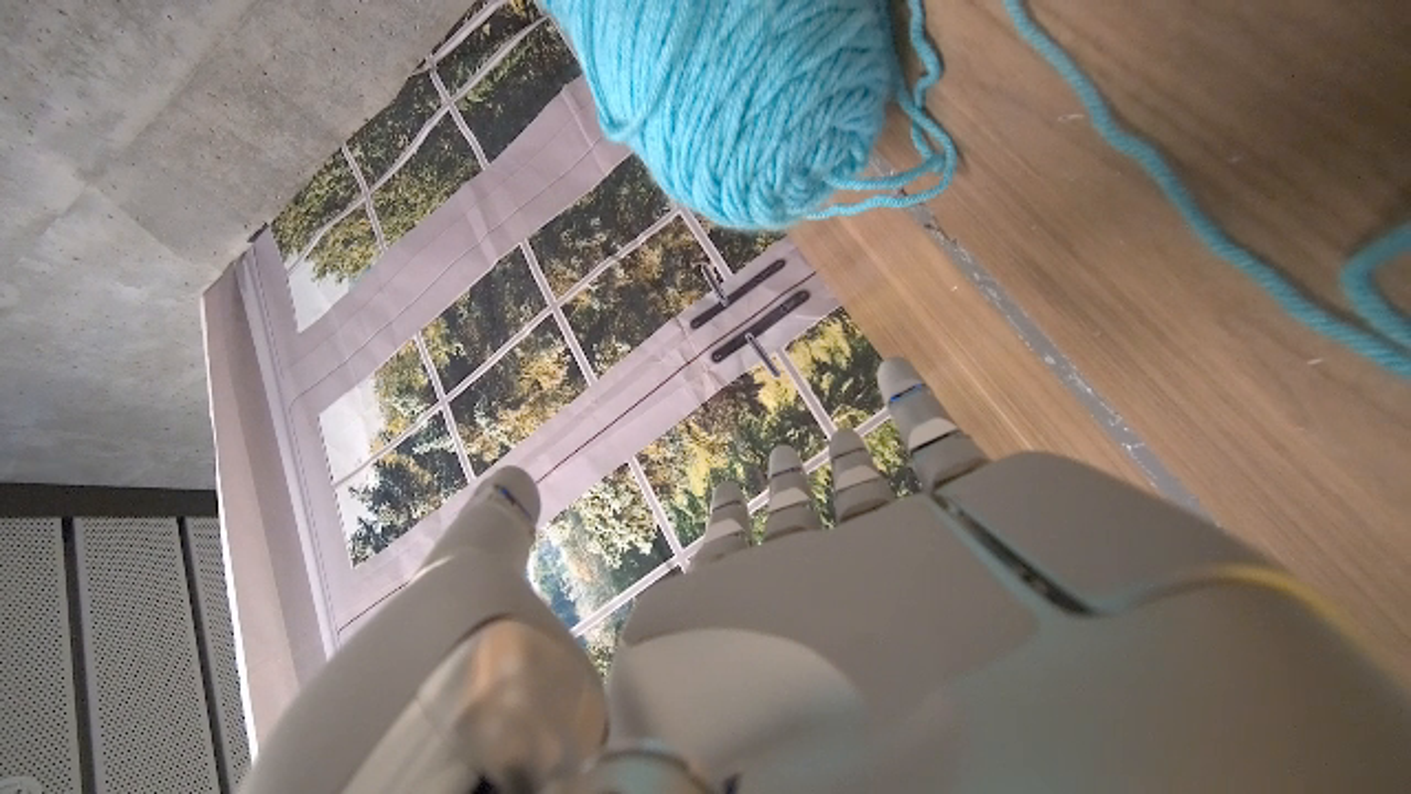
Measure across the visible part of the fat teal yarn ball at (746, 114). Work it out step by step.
True size ≈ 11.8 cm
Edge pixels: (598, 114), (885, 114)
Apparent size = 885 - 598 = 287 px
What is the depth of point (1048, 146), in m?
0.157
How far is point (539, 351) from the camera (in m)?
0.628
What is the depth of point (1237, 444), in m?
0.158
